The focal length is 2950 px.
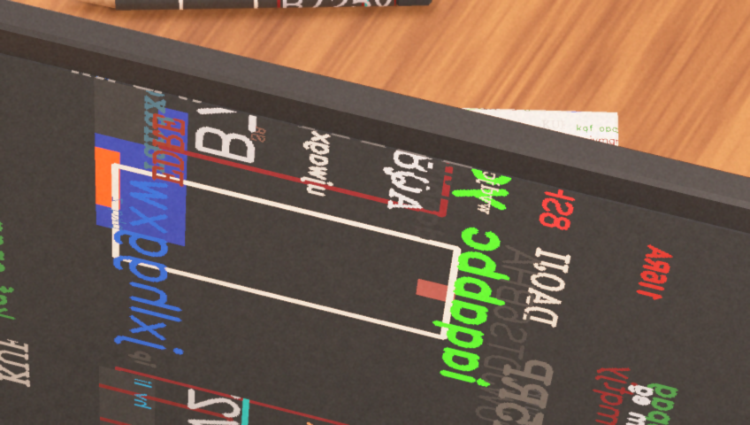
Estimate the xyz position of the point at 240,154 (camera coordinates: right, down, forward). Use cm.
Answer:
(-2.9, -1.2, 62.6)

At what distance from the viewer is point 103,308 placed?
68.7 centimetres

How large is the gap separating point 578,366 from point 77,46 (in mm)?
135

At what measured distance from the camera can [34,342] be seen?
2.318ft

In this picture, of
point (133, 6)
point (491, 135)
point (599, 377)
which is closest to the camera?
point (491, 135)

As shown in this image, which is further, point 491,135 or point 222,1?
point 222,1

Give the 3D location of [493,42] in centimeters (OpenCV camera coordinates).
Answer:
(3.5, -5.0, 86.5)

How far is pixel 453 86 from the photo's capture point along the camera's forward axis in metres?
0.858

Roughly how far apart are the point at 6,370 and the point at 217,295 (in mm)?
76

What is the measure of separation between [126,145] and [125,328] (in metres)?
0.071

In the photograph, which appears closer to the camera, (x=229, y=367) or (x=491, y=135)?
(x=491, y=135)

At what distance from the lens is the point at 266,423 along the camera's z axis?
0.710 meters

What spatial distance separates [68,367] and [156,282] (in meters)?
0.050

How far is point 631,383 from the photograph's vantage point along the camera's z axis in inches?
25.91

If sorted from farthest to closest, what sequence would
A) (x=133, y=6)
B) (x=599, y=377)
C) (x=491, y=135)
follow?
1. (x=133, y=6)
2. (x=599, y=377)
3. (x=491, y=135)

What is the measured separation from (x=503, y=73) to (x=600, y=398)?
0.694 feet

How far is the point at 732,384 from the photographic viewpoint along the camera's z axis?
2.128 ft

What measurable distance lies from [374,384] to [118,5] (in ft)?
0.707

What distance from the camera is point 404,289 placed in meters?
0.651

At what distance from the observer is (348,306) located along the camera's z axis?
66.2cm

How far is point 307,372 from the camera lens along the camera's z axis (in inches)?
27.06

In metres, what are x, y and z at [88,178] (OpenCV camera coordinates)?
(-0.063, -0.007, 0.647)
